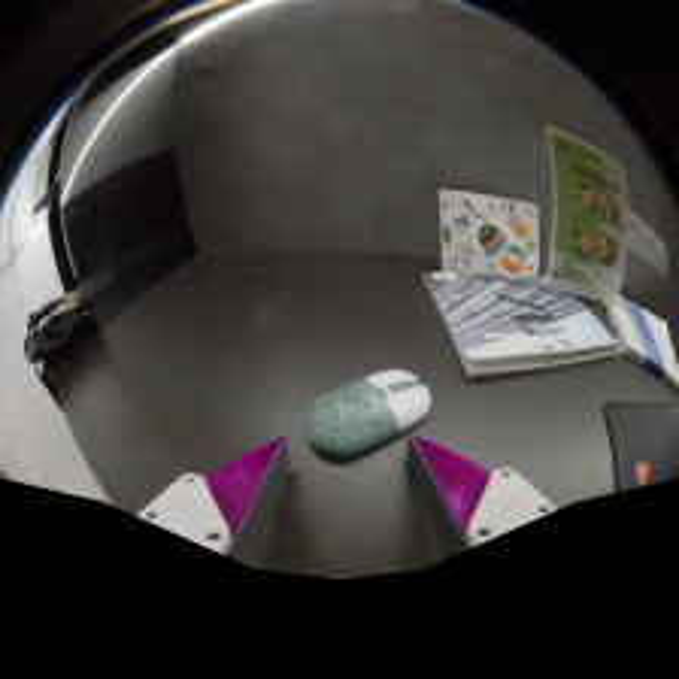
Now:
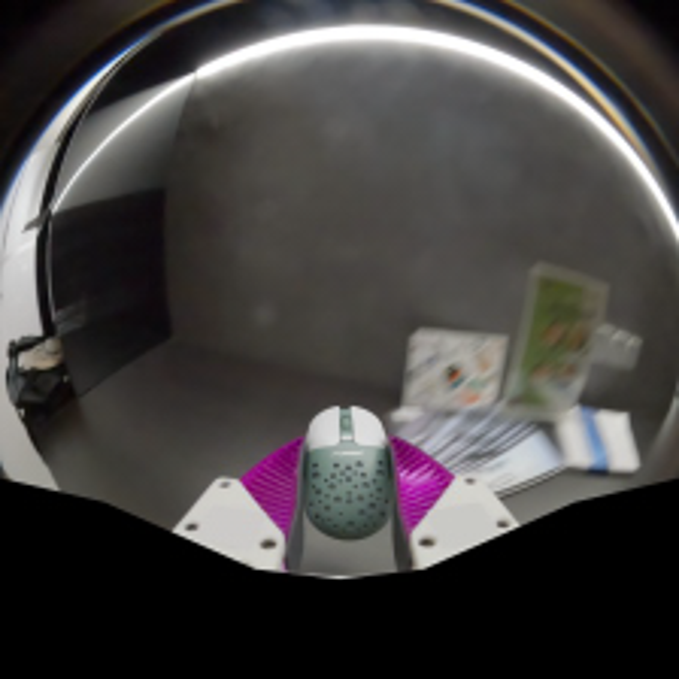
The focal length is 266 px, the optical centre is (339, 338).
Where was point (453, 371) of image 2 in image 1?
[487, 234]
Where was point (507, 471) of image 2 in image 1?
[563, 338]
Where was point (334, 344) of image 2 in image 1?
[360, 220]
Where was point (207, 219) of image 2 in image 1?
[216, 136]
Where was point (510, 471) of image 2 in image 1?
[566, 338]
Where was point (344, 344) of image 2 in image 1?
[369, 218]
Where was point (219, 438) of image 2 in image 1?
[238, 317]
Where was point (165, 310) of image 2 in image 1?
[187, 232]
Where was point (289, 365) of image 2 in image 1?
[316, 252]
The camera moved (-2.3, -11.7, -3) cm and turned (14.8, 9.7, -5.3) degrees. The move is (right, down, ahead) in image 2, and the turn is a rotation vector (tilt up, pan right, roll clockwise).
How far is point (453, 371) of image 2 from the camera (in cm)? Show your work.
In image 1: (487, 234)
Lens distortion: too large to triangulate
Estimated depth ≈ 49.3 cm
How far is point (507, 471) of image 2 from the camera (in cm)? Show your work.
In image 1: (563, 338)
Lens distortion: too large to triangulate
Estimated depth ≈ 31.8 cm
